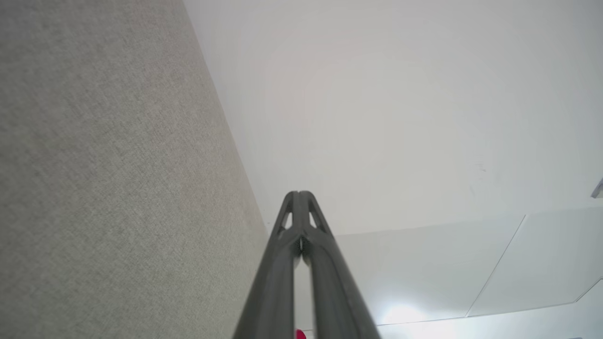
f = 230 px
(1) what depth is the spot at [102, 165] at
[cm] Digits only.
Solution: 14.9
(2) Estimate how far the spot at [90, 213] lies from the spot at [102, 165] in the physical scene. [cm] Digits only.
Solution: 3.2
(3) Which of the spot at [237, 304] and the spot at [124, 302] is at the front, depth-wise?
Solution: spot at [124, 302]
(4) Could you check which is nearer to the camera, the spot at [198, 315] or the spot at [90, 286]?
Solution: spot at [90, 286]
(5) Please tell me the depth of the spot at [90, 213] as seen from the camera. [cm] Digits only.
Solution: 13.7
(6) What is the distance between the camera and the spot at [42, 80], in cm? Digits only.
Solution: 11.9
